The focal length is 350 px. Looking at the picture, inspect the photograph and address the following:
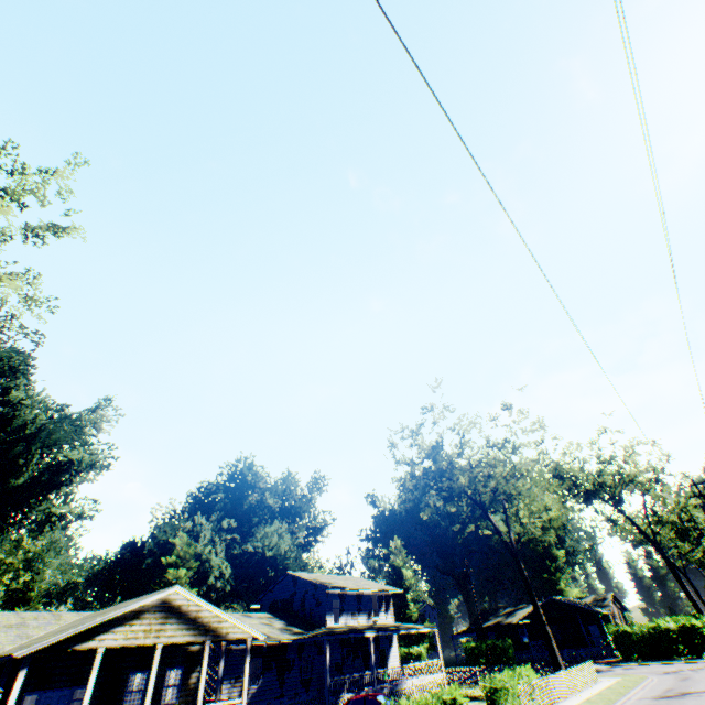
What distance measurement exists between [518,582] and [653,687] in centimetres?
5724

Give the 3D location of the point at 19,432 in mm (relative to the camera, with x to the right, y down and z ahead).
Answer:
(-36601, 8772, 38719)

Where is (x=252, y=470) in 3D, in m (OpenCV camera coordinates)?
(-16.35, 19.42, 57.81)

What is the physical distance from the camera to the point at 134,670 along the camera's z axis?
19250 millimetres

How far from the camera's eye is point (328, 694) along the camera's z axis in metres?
23.9

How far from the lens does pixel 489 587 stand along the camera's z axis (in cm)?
7812

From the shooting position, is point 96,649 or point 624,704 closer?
point 96,649

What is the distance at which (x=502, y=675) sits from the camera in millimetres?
18469

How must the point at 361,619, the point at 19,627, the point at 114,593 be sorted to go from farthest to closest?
the point at 114,593 > the point at 361,619 > the point at 19,627

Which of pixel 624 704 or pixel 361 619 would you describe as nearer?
pixel 624 704

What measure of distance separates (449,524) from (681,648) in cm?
4313

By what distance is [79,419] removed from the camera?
1636 inches

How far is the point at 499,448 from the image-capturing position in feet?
102

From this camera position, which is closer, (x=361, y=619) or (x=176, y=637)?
(x=176, y=637)

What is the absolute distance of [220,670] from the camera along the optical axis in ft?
65.8

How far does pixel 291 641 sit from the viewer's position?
27.7 m

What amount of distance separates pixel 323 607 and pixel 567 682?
19594 millimetres

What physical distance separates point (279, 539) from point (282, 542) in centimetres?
161

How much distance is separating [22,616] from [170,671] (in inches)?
371

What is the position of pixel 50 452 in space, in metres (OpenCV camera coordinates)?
(-33.24, 10.96, 38.75)

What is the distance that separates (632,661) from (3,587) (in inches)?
3372

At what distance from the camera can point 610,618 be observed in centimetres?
4803

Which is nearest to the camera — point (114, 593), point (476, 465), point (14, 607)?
point (476, 465)
